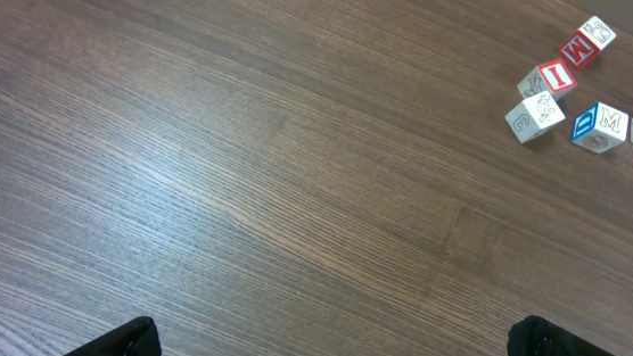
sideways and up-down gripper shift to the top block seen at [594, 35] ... right 0.242 metres; up 0.065 metres
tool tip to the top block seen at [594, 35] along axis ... 0.315 metres
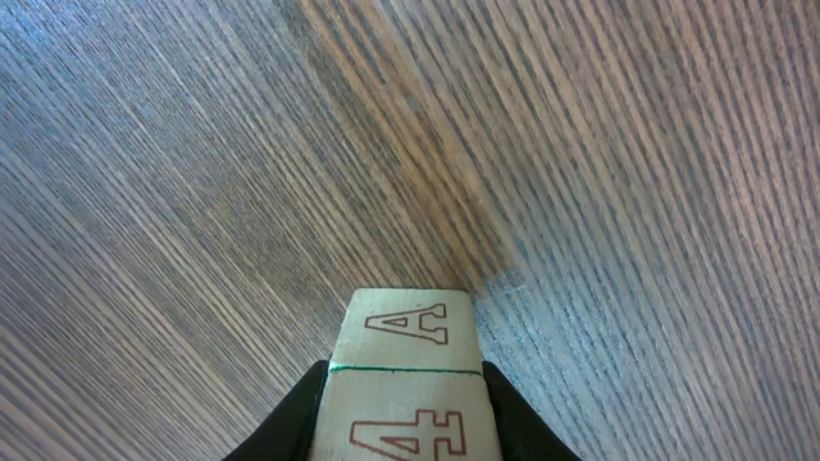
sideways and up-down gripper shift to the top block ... right 0.001 metres; up 0.013 metres
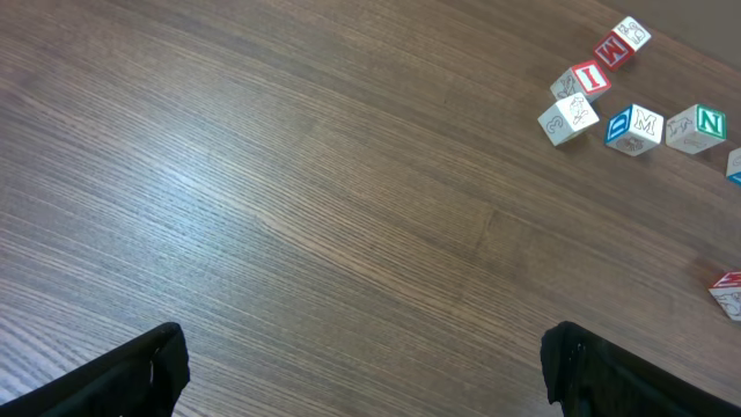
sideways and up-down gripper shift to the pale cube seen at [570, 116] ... right 0.166 metres; up 0.005 metres
